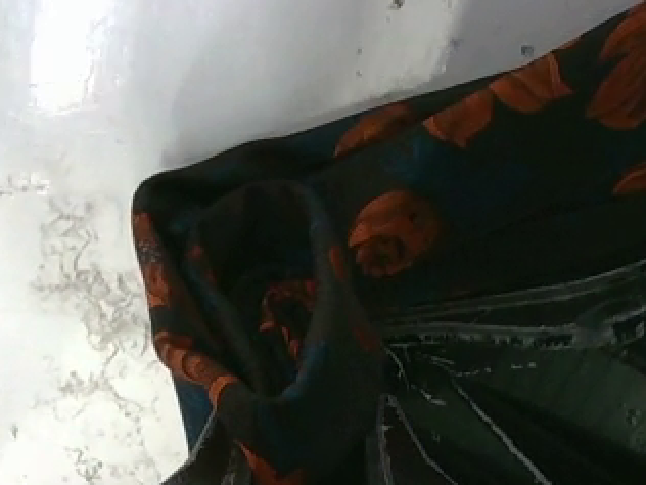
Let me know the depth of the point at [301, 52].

0.177 m

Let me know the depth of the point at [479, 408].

0.162 m

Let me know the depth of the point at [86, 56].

0.175 m

